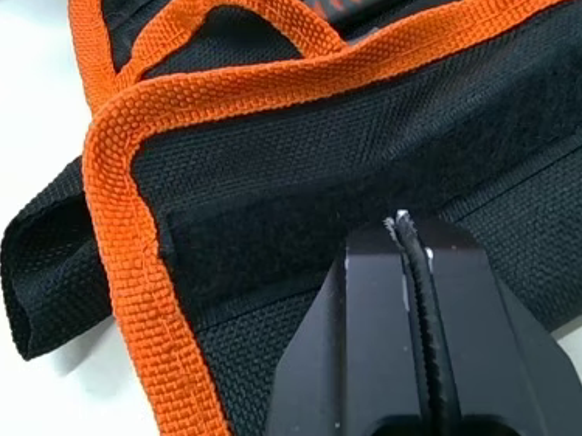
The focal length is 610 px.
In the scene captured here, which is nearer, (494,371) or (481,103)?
(494,371)

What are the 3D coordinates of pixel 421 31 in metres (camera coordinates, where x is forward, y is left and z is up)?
(0.118, -0.026, 0.037)

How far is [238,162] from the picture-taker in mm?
111

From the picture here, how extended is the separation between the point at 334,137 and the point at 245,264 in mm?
29

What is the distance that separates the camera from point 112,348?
12.2cm

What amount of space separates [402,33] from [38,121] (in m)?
0.108

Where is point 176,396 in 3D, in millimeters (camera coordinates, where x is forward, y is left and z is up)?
(99, 18, -28)

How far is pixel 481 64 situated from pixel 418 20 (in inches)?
0.62

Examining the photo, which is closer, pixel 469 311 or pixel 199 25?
pixel 469 311

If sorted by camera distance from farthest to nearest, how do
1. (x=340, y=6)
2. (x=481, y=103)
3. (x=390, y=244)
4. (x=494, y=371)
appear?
(x=340, y=6), (x=481, y=103), (x=390, y=244), (x=494, y=371)

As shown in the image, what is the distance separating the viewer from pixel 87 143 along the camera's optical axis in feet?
0.352

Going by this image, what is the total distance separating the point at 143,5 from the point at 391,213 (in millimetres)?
96

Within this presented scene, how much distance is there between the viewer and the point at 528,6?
0.389 feet

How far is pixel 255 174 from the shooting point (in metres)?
0.110

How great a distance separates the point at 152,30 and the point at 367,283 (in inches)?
4.10

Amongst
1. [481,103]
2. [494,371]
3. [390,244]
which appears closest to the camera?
[494,371]

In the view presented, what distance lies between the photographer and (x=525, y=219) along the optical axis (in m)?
0.100

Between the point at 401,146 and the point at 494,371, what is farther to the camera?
the point at 401,146

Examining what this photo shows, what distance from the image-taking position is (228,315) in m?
0.101

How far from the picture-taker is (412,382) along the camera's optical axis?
2.40 inches

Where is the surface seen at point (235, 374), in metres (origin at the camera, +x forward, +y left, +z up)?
(0.098, 0.009, -0.024)

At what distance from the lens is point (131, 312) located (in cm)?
10.1
